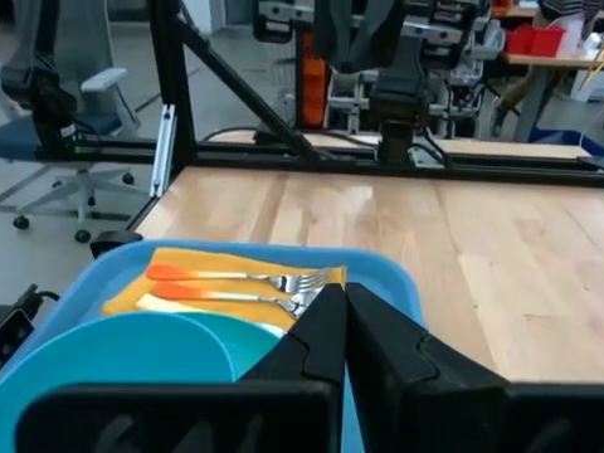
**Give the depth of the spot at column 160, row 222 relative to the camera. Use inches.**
About 22.1 in from the camera.

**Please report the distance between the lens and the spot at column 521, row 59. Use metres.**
The spot at column 521, row 59 sits about 1.943 m away.

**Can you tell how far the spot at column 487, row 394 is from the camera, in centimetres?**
The spot at column 487, row 394 sits about 3.8 cm away.

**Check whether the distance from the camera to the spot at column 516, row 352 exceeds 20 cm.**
Yes

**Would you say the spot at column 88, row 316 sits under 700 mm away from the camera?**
Yes

